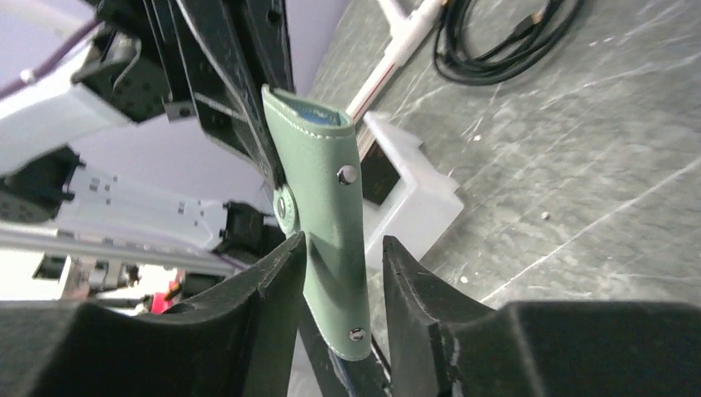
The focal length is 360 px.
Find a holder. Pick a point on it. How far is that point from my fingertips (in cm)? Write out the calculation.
Where the fingertips would meet: at (343, 242), depth ~ 14.9 cm
Holder: at (327, 207), depth ~ 12.9 cm
Ahead = object depth - fingertip depth = 12.9 - 14.9 = -2.0 cm
Right of the fingertips ~ -0.5 cm
Down from the fingertips ~ -1.5 cm
Distance = sqrt(ahead**2 + right**2 + down**2) = sqrt((-2.0)**2 + (-0.5)**2 + (-1.5)**2) = 2.5 cm
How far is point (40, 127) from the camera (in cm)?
31.5
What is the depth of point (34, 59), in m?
0.600
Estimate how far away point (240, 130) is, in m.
0.201
